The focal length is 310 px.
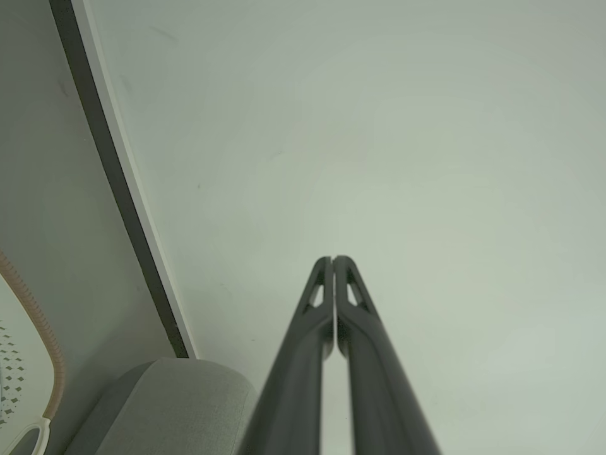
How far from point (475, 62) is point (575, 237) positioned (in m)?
0.457

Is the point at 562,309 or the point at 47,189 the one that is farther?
the point at 562,309

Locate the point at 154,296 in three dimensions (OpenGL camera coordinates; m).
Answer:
(-0.401, -0.188, -0.854)

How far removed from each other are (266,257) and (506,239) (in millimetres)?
559

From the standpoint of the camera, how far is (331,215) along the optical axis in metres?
0.684

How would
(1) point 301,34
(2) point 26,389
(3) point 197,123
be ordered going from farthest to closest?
(3) point 197,123 → (1) point 301,34 → (2) point 26,389

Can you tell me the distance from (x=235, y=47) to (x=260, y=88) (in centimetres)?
7.7

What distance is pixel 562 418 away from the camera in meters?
0.954

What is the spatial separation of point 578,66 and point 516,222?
308mm

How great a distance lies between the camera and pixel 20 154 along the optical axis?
1.672 feet

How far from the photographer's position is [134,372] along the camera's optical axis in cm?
66.8

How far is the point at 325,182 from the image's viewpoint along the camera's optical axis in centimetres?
64.9

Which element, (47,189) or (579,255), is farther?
(579,255)

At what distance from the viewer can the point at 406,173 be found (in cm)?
62.1

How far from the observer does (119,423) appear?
0.559m

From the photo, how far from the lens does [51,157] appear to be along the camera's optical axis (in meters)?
0.564

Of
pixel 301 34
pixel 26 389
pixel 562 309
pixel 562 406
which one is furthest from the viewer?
pixel 562 406

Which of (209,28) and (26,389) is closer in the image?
(26,389)

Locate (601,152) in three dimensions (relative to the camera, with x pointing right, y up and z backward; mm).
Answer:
(582, 148, -546)

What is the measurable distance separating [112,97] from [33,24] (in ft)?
0.486

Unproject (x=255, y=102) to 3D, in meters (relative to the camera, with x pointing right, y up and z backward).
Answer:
(-0.086, 0.233, -0.589)

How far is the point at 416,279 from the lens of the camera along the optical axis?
0.742 meters

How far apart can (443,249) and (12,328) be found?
0.756 m
